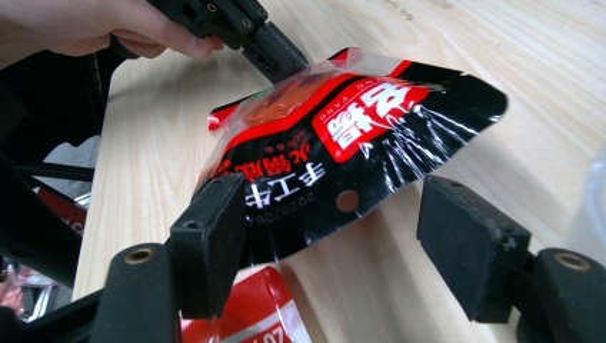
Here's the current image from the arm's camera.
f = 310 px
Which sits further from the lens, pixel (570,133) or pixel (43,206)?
pixel (43,206)
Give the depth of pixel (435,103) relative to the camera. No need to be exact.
10cm
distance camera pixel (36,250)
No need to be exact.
31cm
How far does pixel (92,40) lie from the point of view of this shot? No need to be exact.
21cm
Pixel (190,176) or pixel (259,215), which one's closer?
pixel (259,215)
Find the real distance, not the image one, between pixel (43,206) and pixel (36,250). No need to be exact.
5cm
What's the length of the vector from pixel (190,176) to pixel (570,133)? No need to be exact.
20cm
